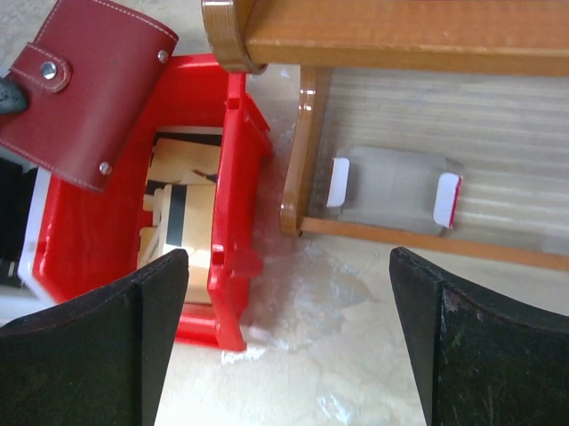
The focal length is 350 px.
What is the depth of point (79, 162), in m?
0.19
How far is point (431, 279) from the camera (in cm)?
10.5
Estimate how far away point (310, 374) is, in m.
0.24
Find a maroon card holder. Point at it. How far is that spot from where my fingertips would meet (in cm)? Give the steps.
Where the fingertips would meet: at (287, 254), depth ≈ 15.0 cm
Maroon card holder: at (90, 70), depth ≈ 19.7 cm
Forward = object depth - fingertip depth = 19.7 - 15.0 = 4.7 cm
Right of the fingertips ≈ -11.3 cm
Down from the fingertips ≈ -10.0 cm
Total distance = sqrt(forward^2 + right^2 + down^2) = sqrt(4.7^2 + (-11.3)^2 + (-10.0)^2) = 15.8 cm
